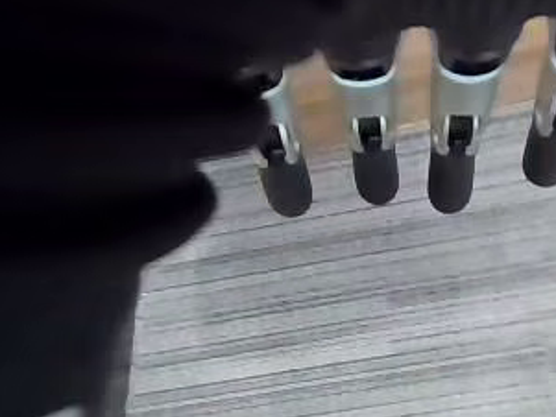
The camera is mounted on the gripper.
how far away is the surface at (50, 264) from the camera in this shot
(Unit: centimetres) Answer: 6.7 centimetres
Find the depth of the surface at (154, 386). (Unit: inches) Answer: 26.6 inches
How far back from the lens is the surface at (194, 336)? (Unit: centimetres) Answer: 68.8 centimetres
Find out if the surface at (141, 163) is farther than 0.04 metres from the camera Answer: yes
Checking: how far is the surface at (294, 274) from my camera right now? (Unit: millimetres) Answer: 683 millimetres
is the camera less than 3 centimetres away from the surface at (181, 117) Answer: no
